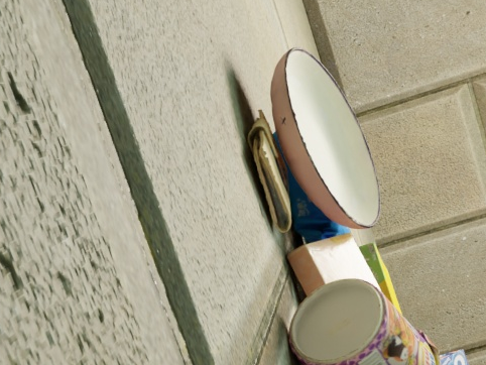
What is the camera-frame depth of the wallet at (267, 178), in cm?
85.4
